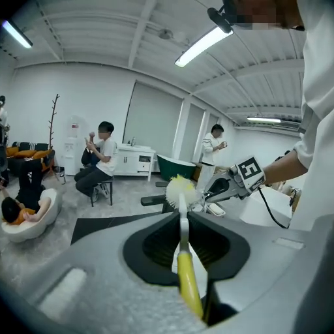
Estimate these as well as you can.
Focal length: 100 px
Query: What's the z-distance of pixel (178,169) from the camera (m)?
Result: 2.673 m
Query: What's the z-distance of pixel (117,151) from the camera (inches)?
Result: 58.0 in
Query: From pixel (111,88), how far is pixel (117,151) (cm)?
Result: 187.1 cm
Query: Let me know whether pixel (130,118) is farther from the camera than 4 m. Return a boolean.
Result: false
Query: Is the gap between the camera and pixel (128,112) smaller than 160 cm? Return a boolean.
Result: false
